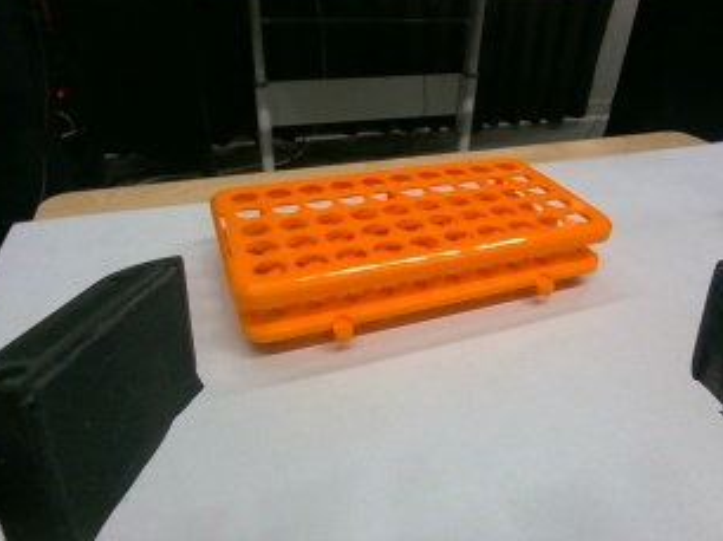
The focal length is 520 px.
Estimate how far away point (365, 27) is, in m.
1.962
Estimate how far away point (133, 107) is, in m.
1.717
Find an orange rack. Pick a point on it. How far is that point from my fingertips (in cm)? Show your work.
Where the fingertips would meet: at (438, 292), depth ≈ 11.4 cm
Orange rack: at (407, 242), depth ≈ 30.6 cm
Ahead = object depth − fingertip depth = 30.6 − 11.4 = 19.2 cm
Right of the fingertips ≈ -0.2 cm
Down from the fingertips ≈ -1.7 cm
Distance = √(ahead² + right² + down²) = √(19.2² + (-0.2)² + (-1.7)²) = 19.3 cm
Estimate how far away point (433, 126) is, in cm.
242.5
